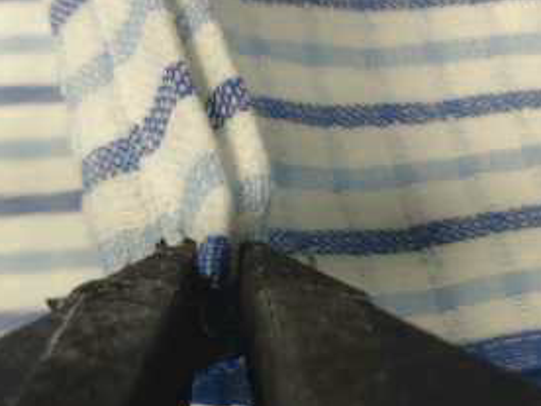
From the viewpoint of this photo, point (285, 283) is 13.5cm away.
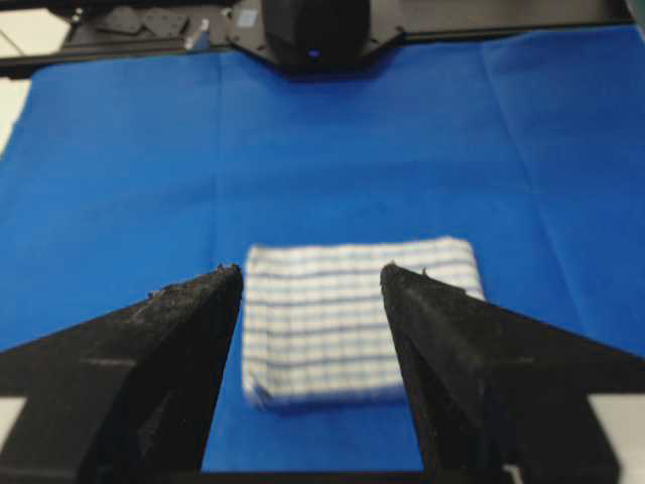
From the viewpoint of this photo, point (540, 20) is 75.8cm away.
